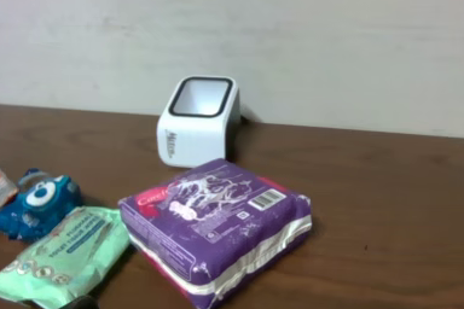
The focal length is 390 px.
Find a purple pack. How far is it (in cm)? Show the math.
Location: (216, 227)
Edge pixels: (155, 264), (264, 178)
Apparent size = √((264 − 155)² + (264 − 178)²) = 139 px
True size ≈ 11.8 cm
Depth = focal length × true size / apparent size = 390 × 11.8 / 139 = 33.1 cm
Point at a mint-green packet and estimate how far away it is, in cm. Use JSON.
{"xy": [59, 255], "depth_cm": 31.9}
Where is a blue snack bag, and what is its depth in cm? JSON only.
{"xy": [34, 202], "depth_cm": 34.6}
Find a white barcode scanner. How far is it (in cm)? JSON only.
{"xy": [195, 118], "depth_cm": 47.5}
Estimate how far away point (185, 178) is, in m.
0.35
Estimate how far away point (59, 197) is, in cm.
35.9
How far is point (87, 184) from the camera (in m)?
0.47
